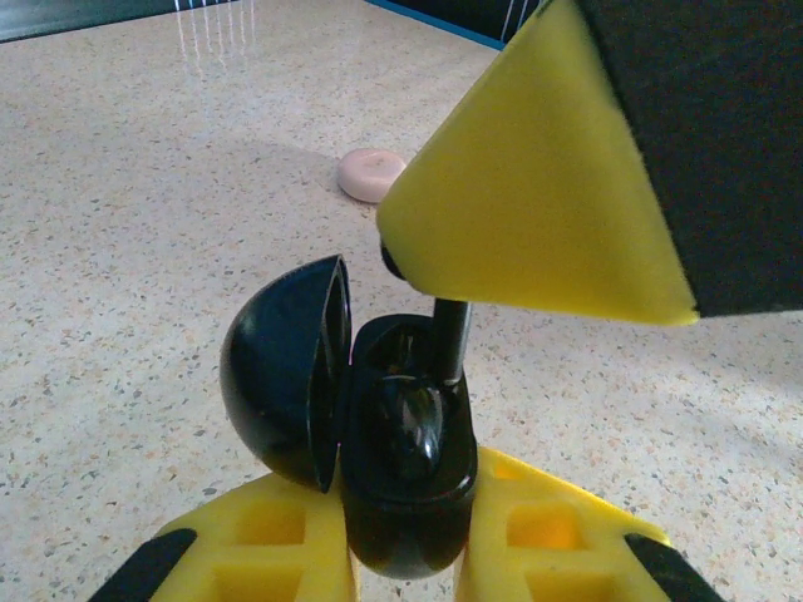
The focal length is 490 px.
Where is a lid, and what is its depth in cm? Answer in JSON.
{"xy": [289, 341], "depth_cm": 6.6}
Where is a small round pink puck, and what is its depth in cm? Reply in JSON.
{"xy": [366, 169], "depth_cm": 32.9}
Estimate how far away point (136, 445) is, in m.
0.196
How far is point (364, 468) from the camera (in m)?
0.066
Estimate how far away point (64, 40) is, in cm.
44.8
